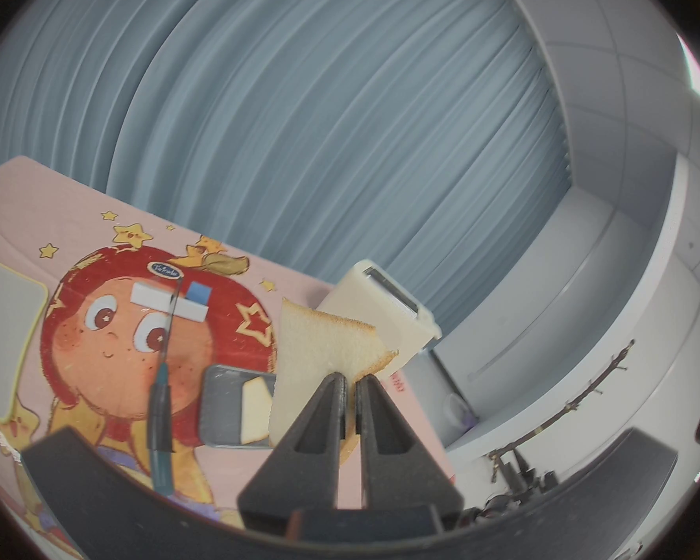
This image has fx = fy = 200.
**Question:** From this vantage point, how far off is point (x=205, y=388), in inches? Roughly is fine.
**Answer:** 8 in.

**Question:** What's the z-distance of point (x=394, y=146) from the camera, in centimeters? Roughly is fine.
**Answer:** 88 cm.

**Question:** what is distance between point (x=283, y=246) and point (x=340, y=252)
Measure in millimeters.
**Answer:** 324 mm.

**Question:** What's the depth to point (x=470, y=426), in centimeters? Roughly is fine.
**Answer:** 175 cm.

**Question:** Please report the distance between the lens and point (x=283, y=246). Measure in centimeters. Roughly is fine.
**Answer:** 106 cm.

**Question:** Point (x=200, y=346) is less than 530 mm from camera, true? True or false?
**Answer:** True.

